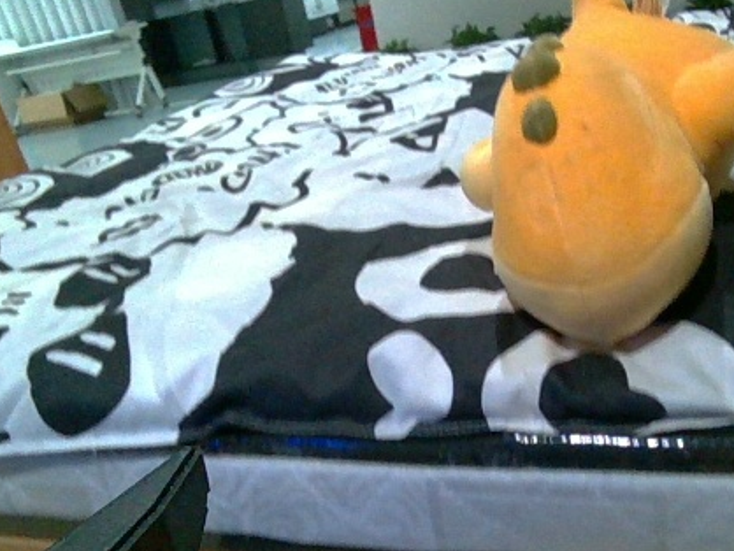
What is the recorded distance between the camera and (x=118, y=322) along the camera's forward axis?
455 mm

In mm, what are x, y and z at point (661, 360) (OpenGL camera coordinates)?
(129, -37, -292)

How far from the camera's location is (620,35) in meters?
0.373

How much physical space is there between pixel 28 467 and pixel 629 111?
1.286 ft

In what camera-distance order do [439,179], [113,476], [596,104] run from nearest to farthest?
[596,104] → [113,476] → [439,179]

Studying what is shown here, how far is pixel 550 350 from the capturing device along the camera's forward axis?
0.316 meters

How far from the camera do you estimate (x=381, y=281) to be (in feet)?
1.351

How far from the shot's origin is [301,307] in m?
0.407

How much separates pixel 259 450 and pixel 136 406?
0.074 meters

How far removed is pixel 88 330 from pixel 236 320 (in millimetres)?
105

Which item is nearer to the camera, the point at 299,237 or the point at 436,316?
the point at 436,316

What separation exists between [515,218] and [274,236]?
27.8 cm

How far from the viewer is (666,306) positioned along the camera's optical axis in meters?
0.295

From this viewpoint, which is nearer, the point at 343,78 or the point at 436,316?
the point at 436,316

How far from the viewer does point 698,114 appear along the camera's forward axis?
33.2cm

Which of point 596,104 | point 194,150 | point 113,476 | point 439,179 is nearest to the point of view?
point 596,104

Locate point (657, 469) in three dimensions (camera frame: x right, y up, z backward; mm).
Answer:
(125, -83, -284)

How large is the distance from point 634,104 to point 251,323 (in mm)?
234

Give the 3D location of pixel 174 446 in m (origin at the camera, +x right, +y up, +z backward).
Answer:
(-0.103, -0.093, -0.384)

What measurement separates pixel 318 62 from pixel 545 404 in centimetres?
140.2

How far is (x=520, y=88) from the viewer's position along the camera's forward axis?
30.6cm

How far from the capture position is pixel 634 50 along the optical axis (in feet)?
1.183

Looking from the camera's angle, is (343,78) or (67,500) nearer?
(67,500)
